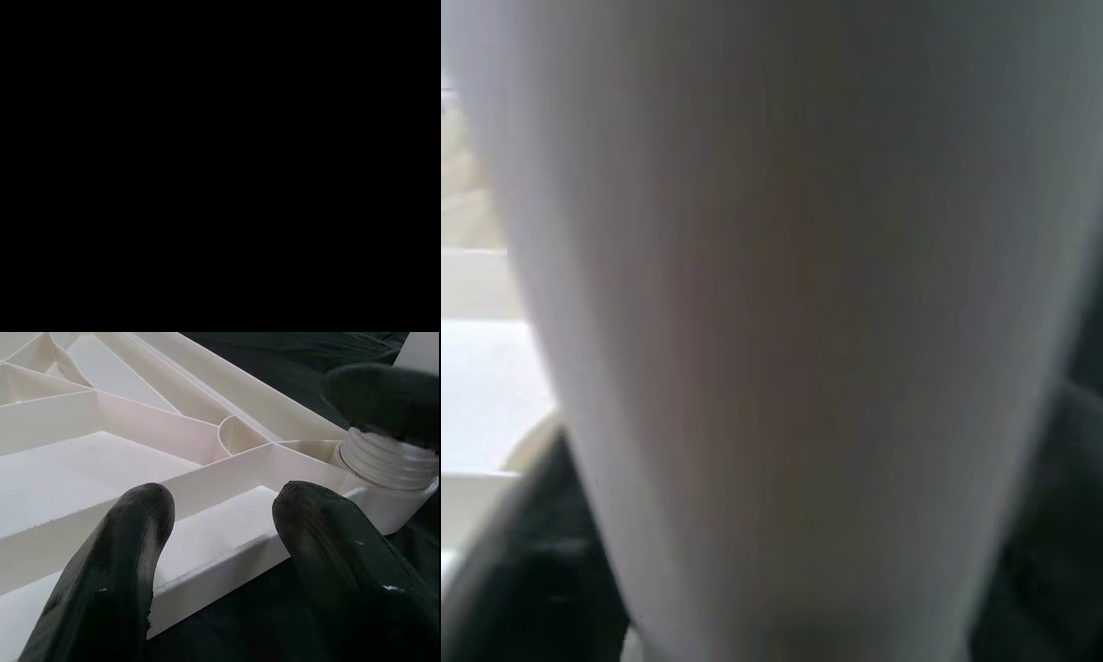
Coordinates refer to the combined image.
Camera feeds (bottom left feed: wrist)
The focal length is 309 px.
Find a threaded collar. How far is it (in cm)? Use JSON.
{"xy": [387, 461], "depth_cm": 12.6}
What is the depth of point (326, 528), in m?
0.071
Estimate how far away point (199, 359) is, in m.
0.271
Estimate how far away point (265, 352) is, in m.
0.368
